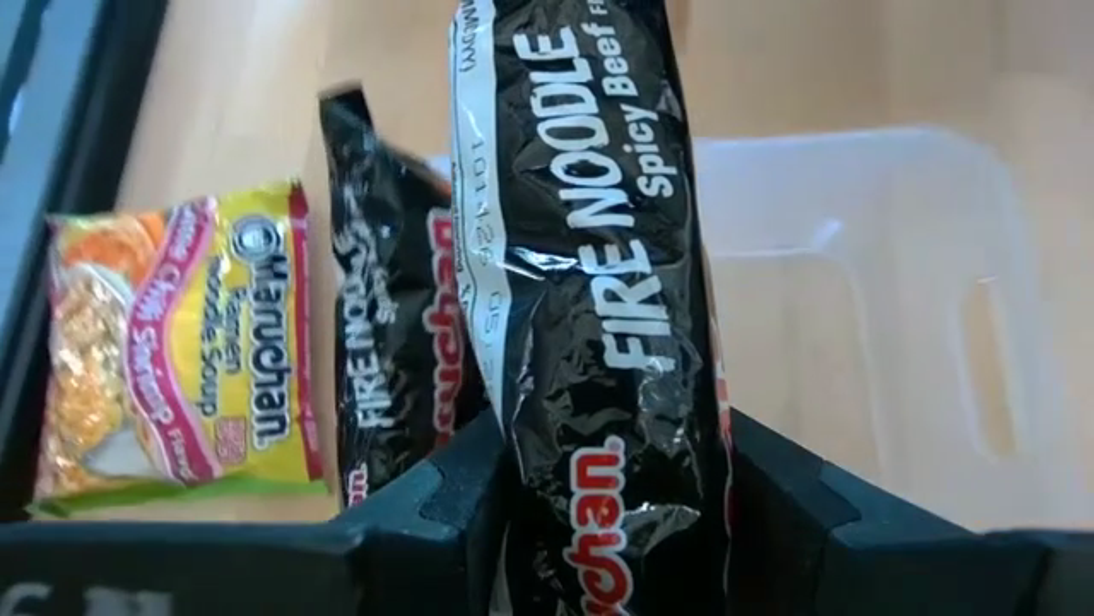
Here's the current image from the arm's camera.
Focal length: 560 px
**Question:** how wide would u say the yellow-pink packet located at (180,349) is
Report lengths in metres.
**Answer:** 0.103

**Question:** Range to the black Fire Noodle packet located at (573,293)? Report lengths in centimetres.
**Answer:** 7.4

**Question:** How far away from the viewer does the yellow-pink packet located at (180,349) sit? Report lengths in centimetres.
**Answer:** 22.3

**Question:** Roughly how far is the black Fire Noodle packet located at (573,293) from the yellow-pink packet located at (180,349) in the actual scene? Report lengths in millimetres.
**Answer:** 215

